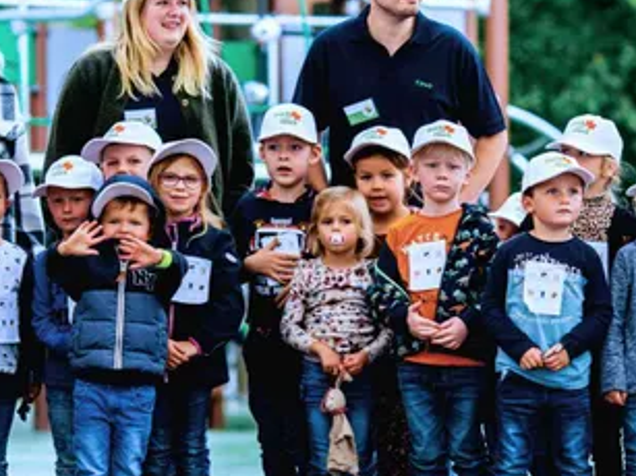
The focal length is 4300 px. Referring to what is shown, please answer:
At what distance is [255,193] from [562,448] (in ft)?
6.00

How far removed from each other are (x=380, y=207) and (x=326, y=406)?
36.2 inches

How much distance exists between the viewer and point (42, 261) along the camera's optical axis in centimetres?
1628

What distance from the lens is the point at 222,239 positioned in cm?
1641

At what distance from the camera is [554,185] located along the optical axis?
16041mm

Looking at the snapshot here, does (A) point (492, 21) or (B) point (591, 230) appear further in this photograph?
(A) point (492, 21)

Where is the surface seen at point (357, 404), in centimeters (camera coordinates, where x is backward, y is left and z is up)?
(-1641, -15, -64)

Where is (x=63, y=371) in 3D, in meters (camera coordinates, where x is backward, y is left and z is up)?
(-16.30, 0.97, -0.51)

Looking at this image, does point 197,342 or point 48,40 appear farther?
point 48,40

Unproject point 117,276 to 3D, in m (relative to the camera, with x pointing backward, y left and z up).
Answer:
(-15.78, 0.74, -0.14)

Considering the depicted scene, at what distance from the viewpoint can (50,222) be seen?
17312 mm

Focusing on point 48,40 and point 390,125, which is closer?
point 390,125

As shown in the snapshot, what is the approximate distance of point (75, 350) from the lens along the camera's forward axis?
622 inches

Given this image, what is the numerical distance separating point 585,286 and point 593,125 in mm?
1071

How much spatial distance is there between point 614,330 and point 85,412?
6.63 feet

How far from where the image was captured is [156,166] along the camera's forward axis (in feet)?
53.6

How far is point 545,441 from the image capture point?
16.2 meters

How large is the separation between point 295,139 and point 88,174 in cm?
86

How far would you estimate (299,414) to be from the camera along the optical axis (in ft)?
54.7

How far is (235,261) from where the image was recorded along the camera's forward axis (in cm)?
1643

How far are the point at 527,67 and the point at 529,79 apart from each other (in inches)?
6.8
